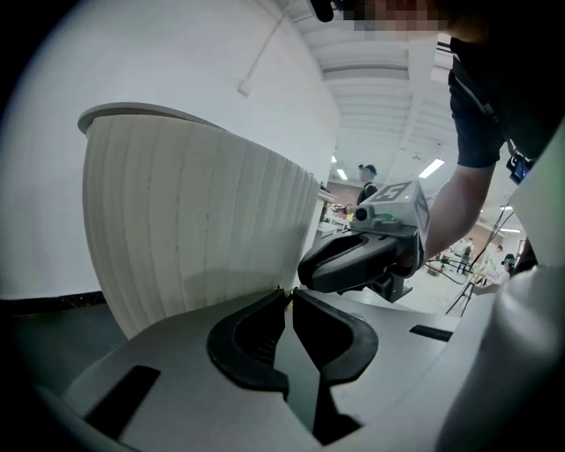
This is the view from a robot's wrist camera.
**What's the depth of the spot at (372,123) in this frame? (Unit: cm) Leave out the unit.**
193.7

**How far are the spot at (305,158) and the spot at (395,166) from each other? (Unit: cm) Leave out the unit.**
359.0

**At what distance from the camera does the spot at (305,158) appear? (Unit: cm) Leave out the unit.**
149.4

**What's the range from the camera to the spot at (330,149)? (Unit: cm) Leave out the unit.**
208.3

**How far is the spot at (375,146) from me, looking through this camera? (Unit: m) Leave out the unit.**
2.701

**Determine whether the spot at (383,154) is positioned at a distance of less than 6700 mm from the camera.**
Yes

